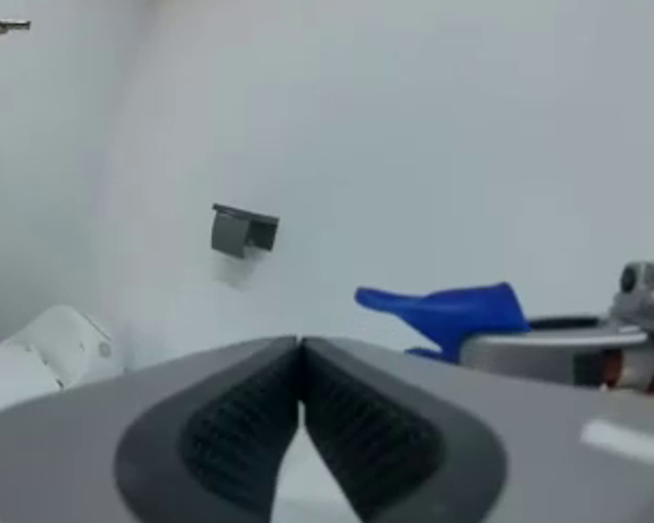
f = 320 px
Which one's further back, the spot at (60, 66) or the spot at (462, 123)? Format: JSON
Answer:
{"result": "spot at (60, 66)"}
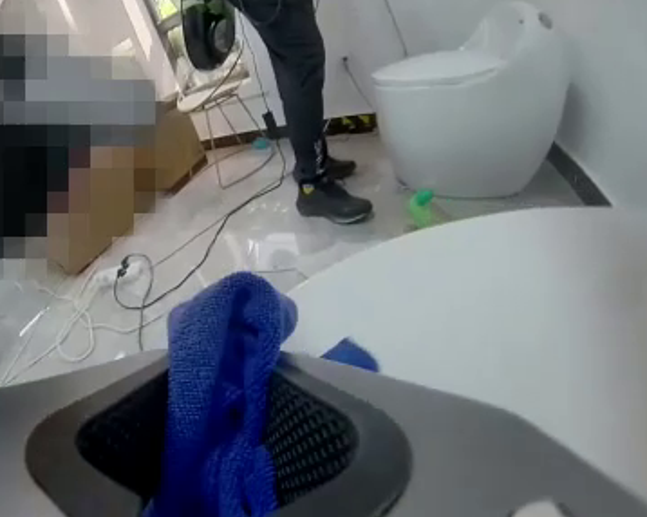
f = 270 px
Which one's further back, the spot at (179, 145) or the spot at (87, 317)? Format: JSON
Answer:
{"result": "spot at (179, 145)"}
